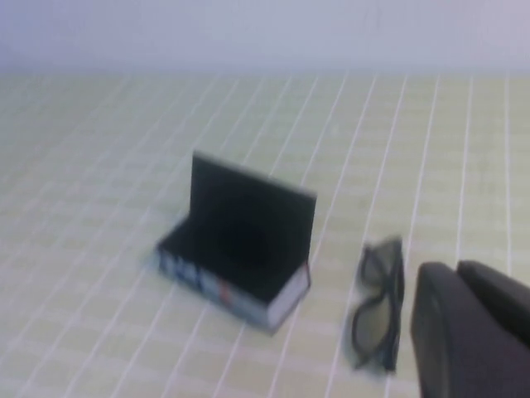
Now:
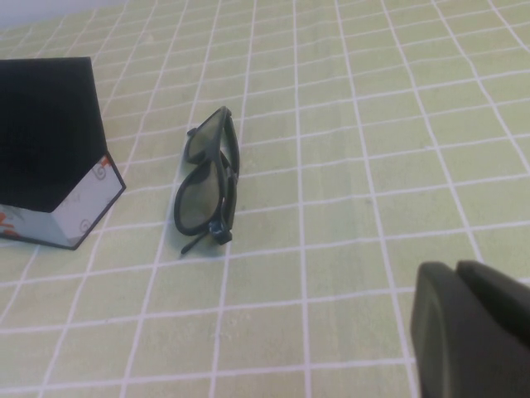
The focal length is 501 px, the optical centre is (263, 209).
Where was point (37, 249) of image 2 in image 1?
[244, 325]
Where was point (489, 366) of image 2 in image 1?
on the gripper
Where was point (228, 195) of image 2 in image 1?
[395, 327]
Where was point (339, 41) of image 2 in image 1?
[507, 182]
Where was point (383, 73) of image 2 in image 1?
out of view
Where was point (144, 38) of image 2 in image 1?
[329, 126]
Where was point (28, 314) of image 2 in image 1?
[239, 382]
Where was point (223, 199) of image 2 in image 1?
[392, 334]
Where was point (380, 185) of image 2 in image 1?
hidden
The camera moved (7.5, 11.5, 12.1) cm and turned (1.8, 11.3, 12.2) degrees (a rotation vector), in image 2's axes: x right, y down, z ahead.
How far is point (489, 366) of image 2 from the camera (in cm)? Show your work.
In image 1: it moves with the camera, so can't triangulate
Depth ≈ 5.2 cm
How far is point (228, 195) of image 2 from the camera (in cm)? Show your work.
In image 1: (395, 327)
Lens distortion: small
Corrected for the turn = (395, 327) rotated by (-1.8, -11.3, -12.2) degrees = (317, 320)
Parallax in y = 320 - 195 = 125 px
Pixels from centre = 320 - 209 = 111 px
Depth = (focal length × move down - pixels from centre × move ahead) / parallax = (501 × 11.5 - 111 × 12.1) / 125 = (5761.5 - 1343.1) / 125 = 4418.4 / 125 = 35.3 cm
